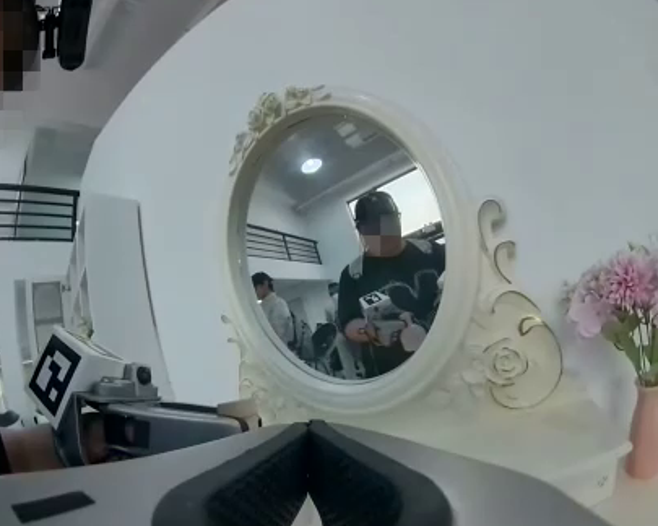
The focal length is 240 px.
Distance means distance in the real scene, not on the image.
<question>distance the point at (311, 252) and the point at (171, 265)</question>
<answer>22.3 inches</answer>
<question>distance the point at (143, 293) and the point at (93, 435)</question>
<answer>38.5 inches</answer>
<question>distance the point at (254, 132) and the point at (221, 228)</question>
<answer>9.6 inches</answer>
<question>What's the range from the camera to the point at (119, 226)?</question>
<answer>34.4 inches</answer>
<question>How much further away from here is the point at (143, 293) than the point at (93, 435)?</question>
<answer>30.1 inches</answer>
